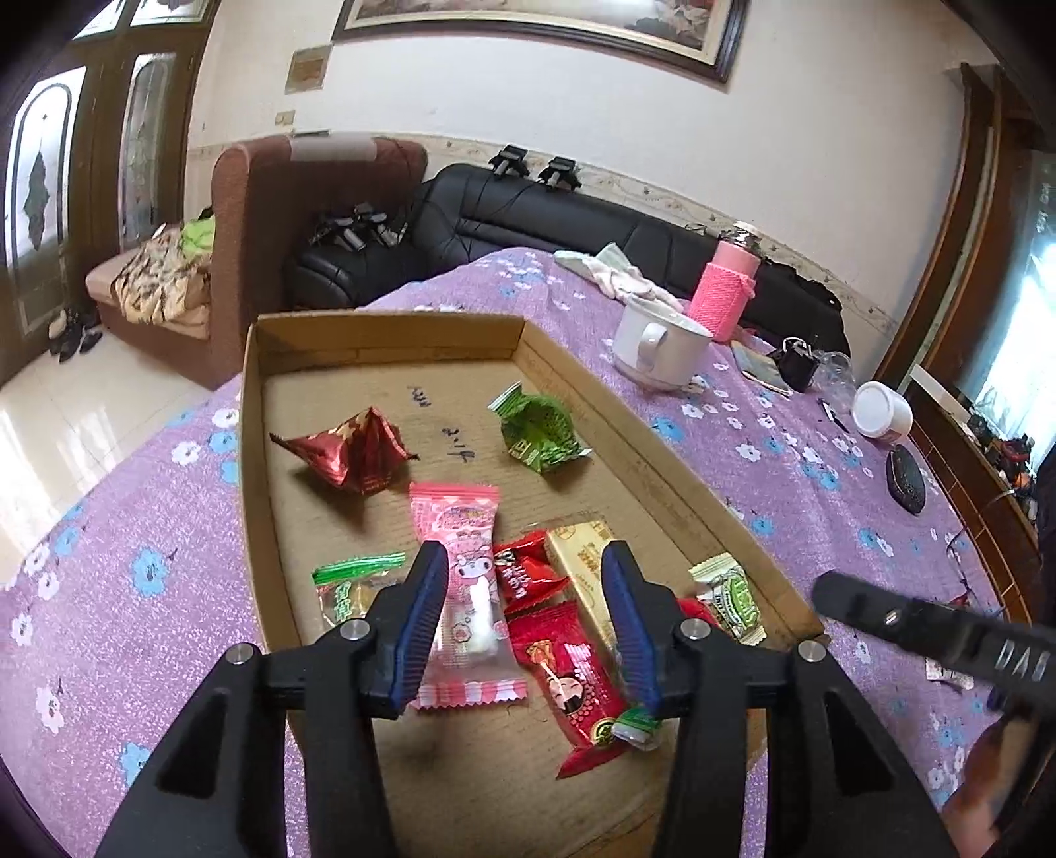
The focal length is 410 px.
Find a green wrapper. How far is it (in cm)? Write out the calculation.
Pixel: (538, 428)
Opposite edges: (509, 388), (558, 466)
Size in the image = √((558 - 509)² + (466 - 388)²) = 92 px
Real size ≈ 5.2 cm
Depth = focal length × real size / size in the image = 410 × 5.2 / 92 = 23.2 cm
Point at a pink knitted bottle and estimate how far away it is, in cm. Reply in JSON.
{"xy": [723, 286], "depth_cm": 50.4}
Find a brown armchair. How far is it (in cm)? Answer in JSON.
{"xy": [264, 217], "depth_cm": 86.3}
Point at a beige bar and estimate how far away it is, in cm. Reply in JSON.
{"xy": [585, 561], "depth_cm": 17.3}
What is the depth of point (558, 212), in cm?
132.2
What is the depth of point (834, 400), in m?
0.507
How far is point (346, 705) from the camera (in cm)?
5.5
